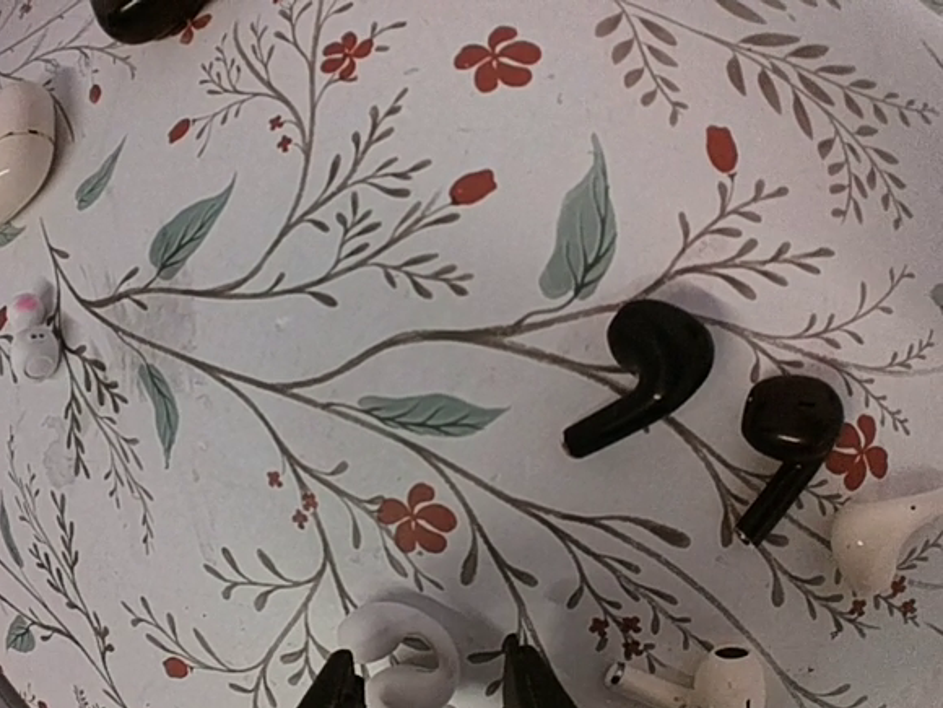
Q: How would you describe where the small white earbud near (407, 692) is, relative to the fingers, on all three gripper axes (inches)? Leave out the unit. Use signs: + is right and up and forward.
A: (-0.2, -0.4, +0.1)
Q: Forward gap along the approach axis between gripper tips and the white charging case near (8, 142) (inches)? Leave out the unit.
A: 3.3
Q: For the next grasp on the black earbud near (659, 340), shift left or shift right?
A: right
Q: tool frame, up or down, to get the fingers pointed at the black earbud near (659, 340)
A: up
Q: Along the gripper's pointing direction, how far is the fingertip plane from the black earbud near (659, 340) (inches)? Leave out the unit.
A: 0.6
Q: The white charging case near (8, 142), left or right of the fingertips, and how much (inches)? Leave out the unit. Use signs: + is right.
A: -5.1
